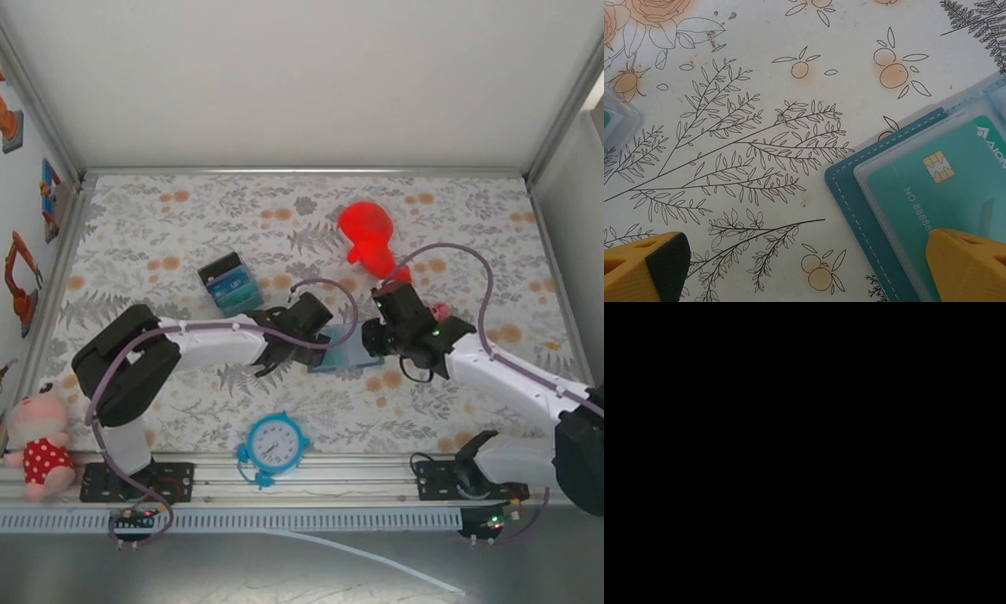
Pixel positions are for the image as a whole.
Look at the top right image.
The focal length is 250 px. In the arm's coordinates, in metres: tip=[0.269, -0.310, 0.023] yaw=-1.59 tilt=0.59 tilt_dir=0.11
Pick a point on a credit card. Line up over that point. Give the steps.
Credit card: pixel (956, 182)
Going straight down, the gripper lands at: (810, 235)
Gap right in the picture ≈ 0.059 m
Gap up in the picture ≈ 0.021 m
Picture right, in the arm's axes = (cos(yaw), sin(yaw)) = (cos(-1.59), sin(-1.59)) = (-0.019, -1.000)
Picture up, in the arm's axes = (-sin(yaw), cos(yaw)) = (1.000, -0.019)
Move = gap right × picture right + gap up × picture up = 0.059 × (-0.019, -1.000) + 0.021 × (1.000, -0.019) = (0.020, -0.059) m
New position = tip + move = (0.269, -0.310) + (0.020, -0.059) = (0.289, -0.369) m
Distance to move = √(0.020² + (-0.059)²) = 0.062 m
Lined up before moving (within 0.02 m)? 0.062 ≥ 0.02, so no
